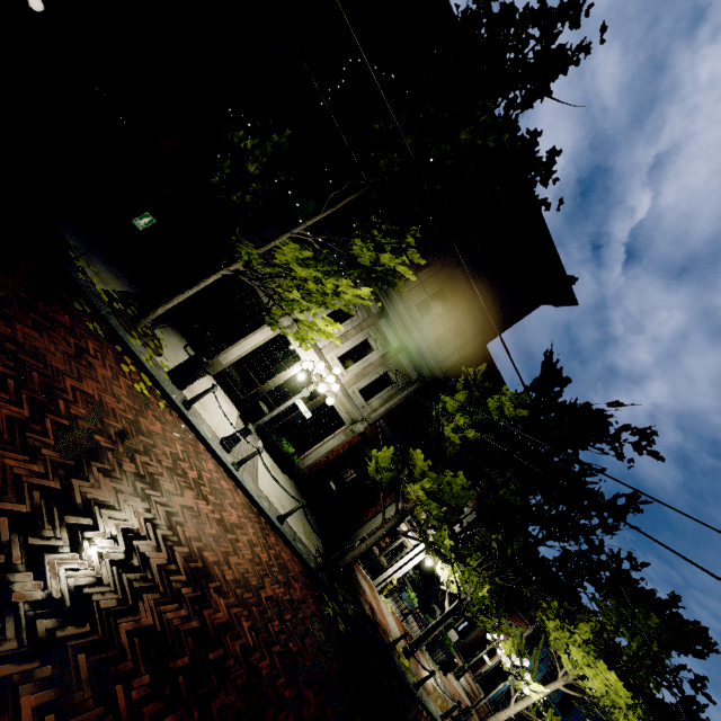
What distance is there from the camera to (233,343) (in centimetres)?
1316

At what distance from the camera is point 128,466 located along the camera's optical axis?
5520 millimetres

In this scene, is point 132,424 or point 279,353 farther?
point 279,353

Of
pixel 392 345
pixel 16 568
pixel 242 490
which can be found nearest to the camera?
pixel 16 568

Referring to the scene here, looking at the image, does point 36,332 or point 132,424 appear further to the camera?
point 132,424

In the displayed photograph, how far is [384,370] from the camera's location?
1450 cm

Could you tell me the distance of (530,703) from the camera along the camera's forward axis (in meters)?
14.7

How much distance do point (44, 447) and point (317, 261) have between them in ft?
17.3

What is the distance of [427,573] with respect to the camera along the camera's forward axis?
20.1m

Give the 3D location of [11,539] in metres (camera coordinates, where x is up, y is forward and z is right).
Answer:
(-1.63, 3.29, -3.18)

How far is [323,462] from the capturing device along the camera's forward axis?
14.7m

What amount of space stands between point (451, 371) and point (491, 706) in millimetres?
32020

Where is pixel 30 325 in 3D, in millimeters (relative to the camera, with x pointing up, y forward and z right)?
(539, 5477, -5006)

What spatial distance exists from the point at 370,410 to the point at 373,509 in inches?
181

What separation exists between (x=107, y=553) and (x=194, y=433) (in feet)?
15.0

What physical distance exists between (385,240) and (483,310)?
7.97 meters

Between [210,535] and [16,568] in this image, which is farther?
[210,535]

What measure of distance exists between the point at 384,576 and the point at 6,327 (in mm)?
16437

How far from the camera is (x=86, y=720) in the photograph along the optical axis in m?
2.94

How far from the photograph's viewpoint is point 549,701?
2816 centimetres

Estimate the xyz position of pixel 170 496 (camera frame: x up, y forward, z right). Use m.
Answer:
(-2.28, 6.06, -3.19)

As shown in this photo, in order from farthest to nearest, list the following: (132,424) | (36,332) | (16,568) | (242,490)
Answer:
(242,490)
(132,424)
(36,332)
(16,568)

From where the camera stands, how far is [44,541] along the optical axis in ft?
11.7
